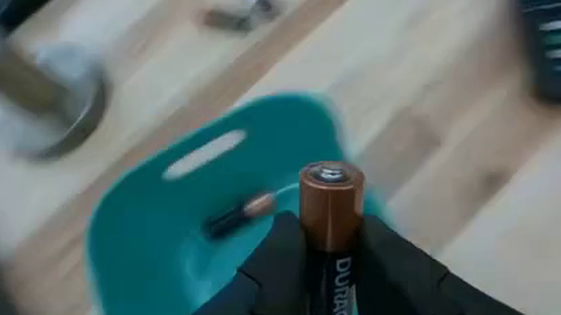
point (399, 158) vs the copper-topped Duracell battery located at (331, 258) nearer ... The copper-topped Duracell battery located at (331, 258)
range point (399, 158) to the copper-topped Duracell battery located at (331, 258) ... 8 inches
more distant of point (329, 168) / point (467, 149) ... Point (467, 149)
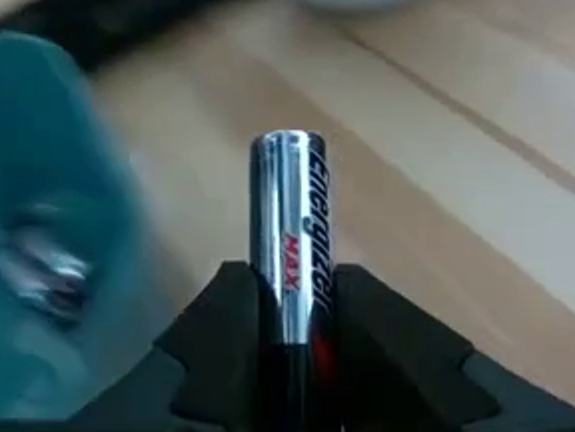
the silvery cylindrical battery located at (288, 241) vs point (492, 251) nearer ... The silvery cylindrical battery located at (288, 241)
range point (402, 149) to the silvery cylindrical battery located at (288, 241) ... 7 inches
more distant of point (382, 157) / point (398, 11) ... Point (398, 11)
